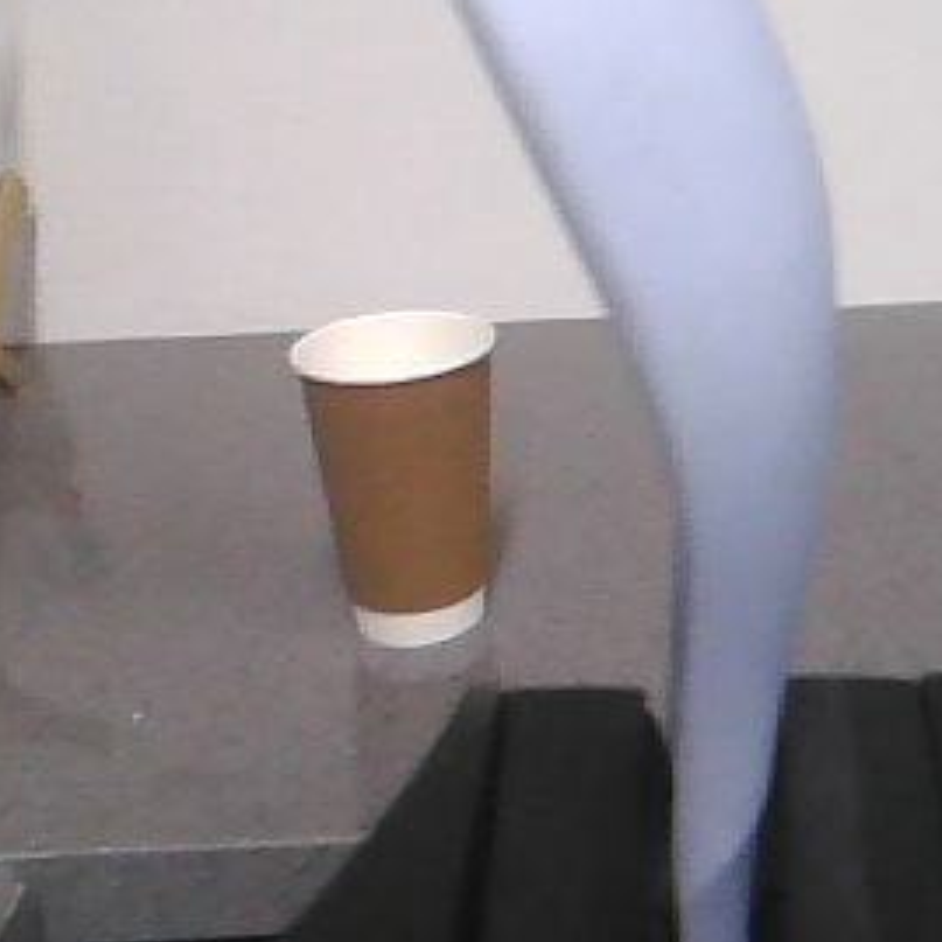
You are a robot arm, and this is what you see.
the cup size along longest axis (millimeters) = 149
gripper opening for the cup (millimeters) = 69
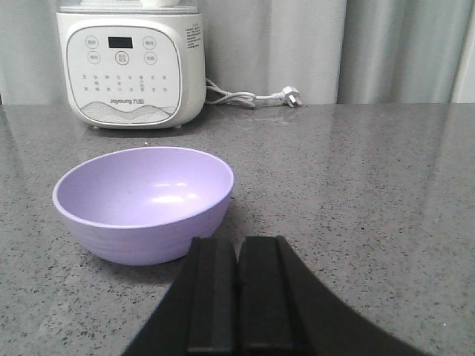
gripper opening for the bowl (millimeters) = 117
